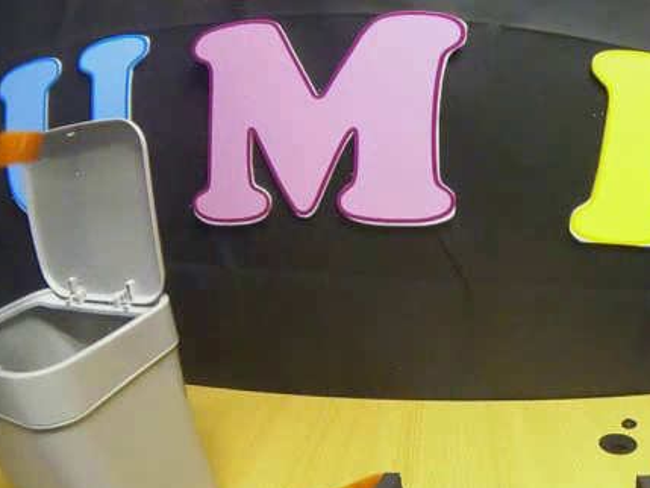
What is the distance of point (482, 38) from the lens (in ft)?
1.684

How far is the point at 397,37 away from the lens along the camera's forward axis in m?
0.528

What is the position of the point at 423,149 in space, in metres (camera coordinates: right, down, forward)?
(0.111, -0.128, 0.556)

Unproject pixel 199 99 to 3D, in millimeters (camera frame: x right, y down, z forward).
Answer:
(-177, -209, 593)

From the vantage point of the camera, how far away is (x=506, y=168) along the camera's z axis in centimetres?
54.7

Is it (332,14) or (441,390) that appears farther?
(441,390)

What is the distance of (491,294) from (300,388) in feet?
1.102

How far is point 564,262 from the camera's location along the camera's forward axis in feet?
1.868

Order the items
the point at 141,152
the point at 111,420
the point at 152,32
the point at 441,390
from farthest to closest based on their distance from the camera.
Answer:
1. the point at 441,390
2. the point at 152,32
3. the point at 141,152
4. the point at 111,420

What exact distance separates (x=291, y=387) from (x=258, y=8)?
1.990 feet

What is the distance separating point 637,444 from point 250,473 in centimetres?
52.8

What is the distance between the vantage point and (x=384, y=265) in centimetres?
61.6

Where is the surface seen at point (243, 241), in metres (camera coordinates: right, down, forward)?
(-0.111, -0.005, 0.640)

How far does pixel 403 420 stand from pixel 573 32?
642 millimetres

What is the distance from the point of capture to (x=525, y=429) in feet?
1.922

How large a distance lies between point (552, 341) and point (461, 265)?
0.623ft

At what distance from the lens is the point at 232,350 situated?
0.715 meters

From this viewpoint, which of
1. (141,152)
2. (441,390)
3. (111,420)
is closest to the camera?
(111,420)

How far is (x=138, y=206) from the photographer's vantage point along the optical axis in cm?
41.7

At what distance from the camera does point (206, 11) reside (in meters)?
0.567

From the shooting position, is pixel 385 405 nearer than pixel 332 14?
No

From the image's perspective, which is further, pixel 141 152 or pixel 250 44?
pixel 250 44

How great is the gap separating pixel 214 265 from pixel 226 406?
9.90 inches
